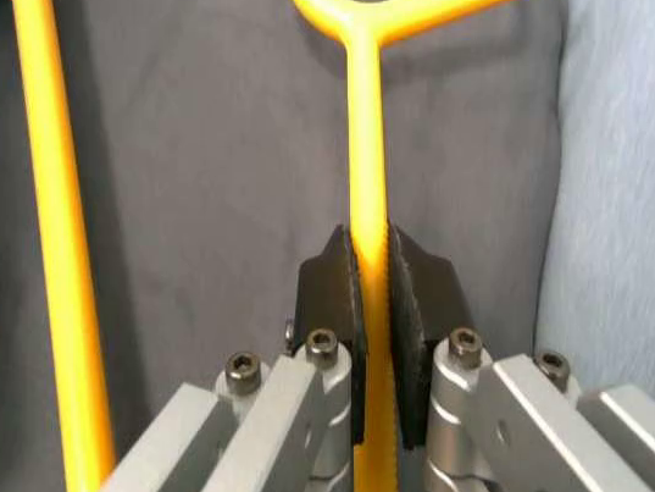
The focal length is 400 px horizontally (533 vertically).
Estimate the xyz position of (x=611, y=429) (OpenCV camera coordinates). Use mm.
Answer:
(49, 23, 66)

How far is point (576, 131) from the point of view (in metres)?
0.158

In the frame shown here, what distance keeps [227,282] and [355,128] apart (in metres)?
0.066

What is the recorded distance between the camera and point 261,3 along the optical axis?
17.7 centimetres

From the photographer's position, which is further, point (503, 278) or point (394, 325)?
point (503, 278)

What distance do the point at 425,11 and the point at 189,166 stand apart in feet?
0.327

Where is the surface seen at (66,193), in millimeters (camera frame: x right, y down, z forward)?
(-79, -12, 122)

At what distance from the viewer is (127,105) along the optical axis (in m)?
0.160

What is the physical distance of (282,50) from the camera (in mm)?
175

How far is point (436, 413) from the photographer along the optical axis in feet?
0.283

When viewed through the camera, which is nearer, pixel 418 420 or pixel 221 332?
pixel 418 420

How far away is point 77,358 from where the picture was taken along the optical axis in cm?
10.8

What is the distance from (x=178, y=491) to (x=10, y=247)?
0.419 ft

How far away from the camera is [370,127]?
132mm

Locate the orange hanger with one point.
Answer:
[366,121]

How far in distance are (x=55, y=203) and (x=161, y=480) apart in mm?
89

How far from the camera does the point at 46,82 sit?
13.1 centimetres
